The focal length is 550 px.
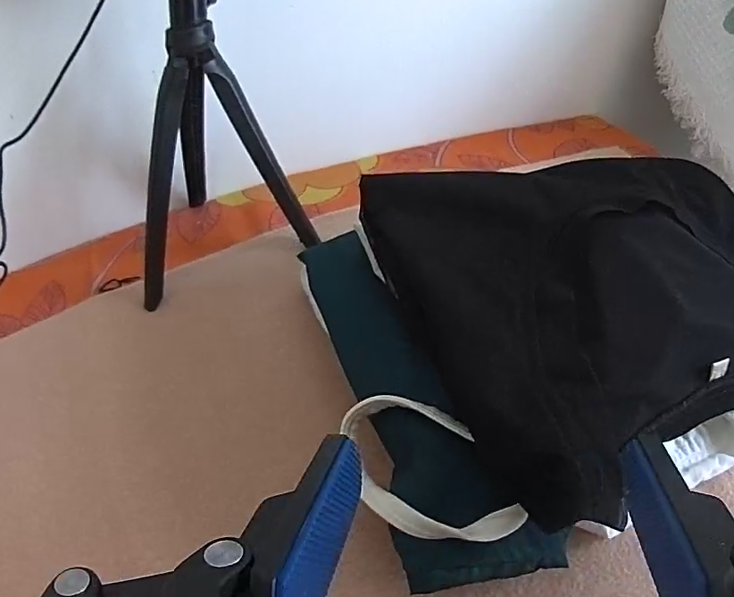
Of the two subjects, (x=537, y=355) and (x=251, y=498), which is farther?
(x=251, y=498)

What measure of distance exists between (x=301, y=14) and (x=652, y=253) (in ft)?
1.08

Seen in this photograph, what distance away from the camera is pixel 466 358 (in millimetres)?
209

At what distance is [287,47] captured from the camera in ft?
1.38

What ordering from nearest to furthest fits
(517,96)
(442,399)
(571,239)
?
(442,399)
(571,239)
(517,96)

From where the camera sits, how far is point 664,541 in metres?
0.07

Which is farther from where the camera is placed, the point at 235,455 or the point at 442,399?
the point at 235,455

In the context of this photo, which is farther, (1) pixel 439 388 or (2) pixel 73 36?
(2) pixel 73 36

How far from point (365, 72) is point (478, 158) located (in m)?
0.14

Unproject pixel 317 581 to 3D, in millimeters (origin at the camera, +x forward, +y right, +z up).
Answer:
(84, -10, -47)

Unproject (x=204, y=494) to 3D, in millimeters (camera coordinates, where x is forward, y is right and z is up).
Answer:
(254, -85, -95)

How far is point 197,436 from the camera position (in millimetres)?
281

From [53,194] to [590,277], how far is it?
1.334 feet

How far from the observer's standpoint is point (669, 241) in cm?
25.4

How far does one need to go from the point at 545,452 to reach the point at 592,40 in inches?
21.14

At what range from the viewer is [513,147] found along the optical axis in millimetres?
534

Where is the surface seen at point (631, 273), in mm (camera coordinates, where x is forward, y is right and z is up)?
(235, 123, 12)

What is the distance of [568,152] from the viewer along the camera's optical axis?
1.731 feet

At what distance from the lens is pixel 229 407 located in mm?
296

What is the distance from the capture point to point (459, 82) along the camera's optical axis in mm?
510

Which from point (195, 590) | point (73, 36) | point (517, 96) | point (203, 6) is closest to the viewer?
point (195, 590)

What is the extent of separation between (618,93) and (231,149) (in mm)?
476

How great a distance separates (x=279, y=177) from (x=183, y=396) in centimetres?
15.7
